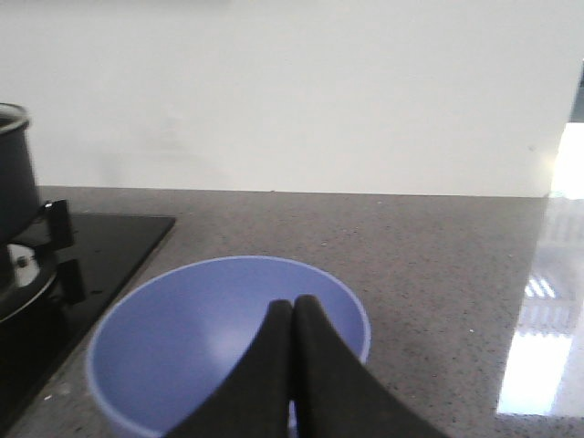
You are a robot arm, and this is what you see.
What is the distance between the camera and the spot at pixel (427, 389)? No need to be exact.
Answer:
From where the picture was taken, the spot at pixel (427, 389) is about 30 cm away.
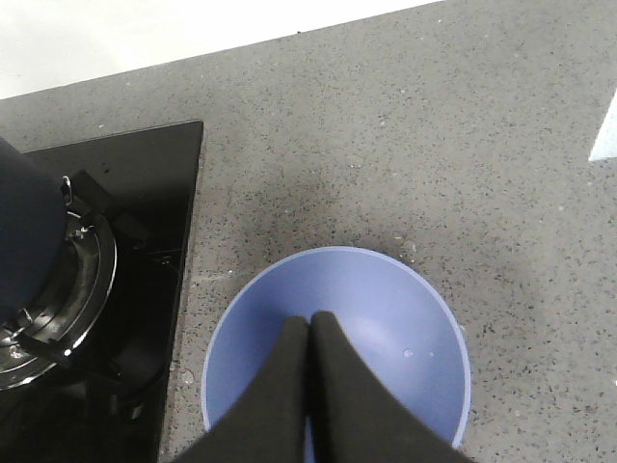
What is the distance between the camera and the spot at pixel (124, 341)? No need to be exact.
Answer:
From where the picture was taken, the spot at pixel (124, 341) is about 38 cm away.
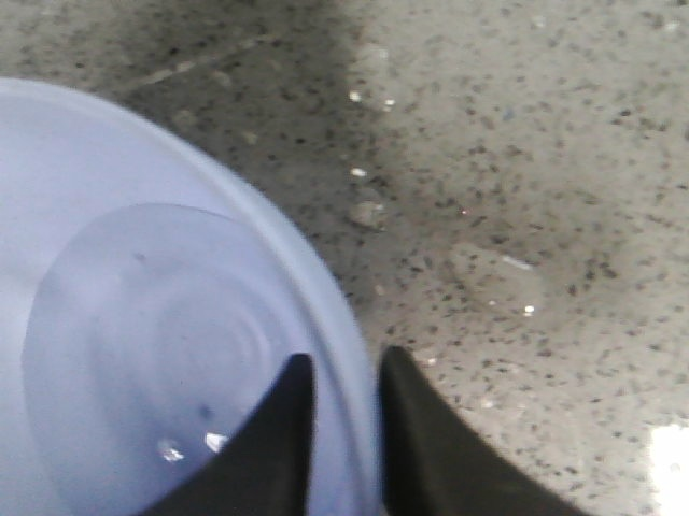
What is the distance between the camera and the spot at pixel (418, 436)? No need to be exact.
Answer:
From where the picture was taken, the spot at pixel (418, 436) is about 8 cm away.
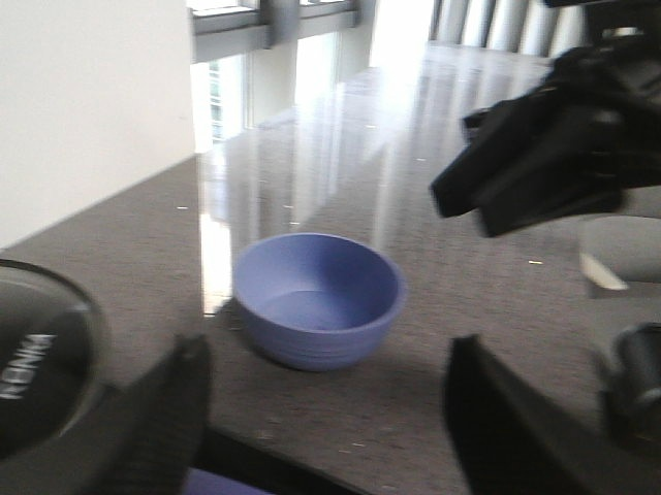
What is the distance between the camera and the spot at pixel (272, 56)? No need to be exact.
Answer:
From where the picture was taken, the spot at pixel (272, 56) is about 166 cm away.
